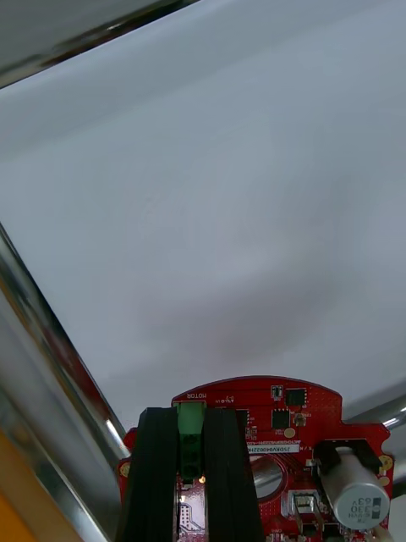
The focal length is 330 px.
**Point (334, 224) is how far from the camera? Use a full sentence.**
From the lens, point (334, 224) is about 15 cm away.

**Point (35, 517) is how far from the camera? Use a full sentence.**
From the lens, point (35, 517) is about 18 cm away.

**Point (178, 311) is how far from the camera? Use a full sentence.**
From the lens, point (178, 311) is about 15 cm away.

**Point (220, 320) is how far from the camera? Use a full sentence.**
From the lens, point (220, 320) is about 16 cm away.

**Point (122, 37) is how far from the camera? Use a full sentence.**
From the lens, point (122, 37) is about 12 cm away.

